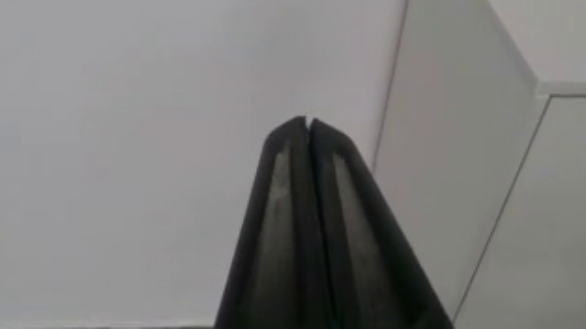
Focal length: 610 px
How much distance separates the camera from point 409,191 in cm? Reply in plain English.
In this image, the depth of point 409,191 is roughly 57.2cm.
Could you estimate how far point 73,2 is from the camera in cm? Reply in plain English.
From where the picture was taken, point 73,2 is about 53.7cm away.
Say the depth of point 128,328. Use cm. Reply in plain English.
The photo places point 128,328 at a depth of 87.5cm.
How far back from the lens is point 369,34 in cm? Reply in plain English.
In camera coordinates, point 369,34 has a depth of 59.3cm.
